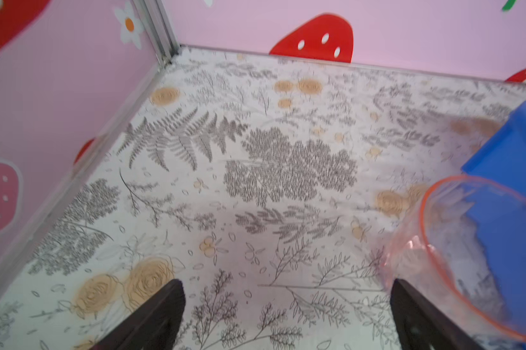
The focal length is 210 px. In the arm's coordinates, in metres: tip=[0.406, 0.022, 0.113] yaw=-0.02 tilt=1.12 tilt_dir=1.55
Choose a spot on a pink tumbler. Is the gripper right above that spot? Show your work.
Pink tumbler: pixel (488, 258)
Going straight down, the gripper lands at: (285, 316)
Error right in the image ≈ 0.183 m
Error up in the image ≈ 0.039 m
Image right, in the arm's axes = (cos(yaw), sin(yaw)) = (cos(-0.02), sin(-0.02)) = (1.000, -0.020)
Image up, in the arm's axes = (-sin(yaw), cos(yaw)) = (0.020, 1.000)
Move = error right × image right + error up × image up = 0.183 × (1.000, -0.020) + 0.039 × (0.020, 1.000) = (0.184, 0.035) m
Target = tip + move = (0.406, 0.022) + (0.184, 0.035) = (0.590, 0.057) m
Distance to move = √(0.184² + 0.035²) = 0.187 m
Lined up (within 0.02 m)? 0.187 ≥ 0.02, so no
